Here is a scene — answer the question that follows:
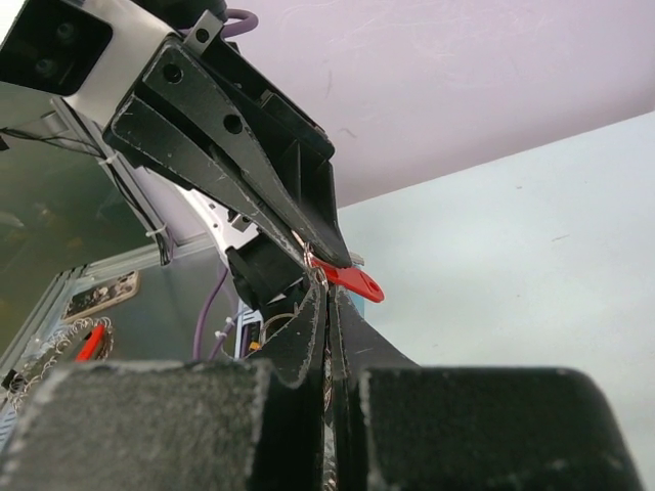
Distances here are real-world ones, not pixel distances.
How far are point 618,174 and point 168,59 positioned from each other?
2.224ft

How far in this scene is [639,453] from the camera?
0.339 metres

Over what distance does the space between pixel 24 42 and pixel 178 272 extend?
62.1 centimetres

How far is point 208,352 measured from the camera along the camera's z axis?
22.28 inches

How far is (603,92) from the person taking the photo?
73.4 centimetres

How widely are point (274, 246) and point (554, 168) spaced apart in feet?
1.632

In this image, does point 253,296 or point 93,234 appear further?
point 93,234

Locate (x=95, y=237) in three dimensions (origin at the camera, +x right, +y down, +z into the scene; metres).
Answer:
(-0.512, -0.022, 0.860)

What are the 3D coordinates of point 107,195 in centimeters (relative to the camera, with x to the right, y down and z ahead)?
(-44.7, -10.3, 79.2)

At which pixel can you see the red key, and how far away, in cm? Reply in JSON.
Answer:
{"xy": [353, 280], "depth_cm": 17.7}

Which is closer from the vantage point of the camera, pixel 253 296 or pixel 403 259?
pixel 253 296

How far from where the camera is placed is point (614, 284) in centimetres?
46.8

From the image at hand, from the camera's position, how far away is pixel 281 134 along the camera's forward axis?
21.3cm

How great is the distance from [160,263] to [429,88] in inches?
23.66

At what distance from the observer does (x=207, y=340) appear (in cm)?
58.6

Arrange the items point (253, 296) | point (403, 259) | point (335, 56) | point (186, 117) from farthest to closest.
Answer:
point (335, 56) → point (403, 259) → point (253, 296) → point (186, 117)

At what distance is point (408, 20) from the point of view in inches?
25.05

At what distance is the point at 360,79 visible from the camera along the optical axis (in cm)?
68.2
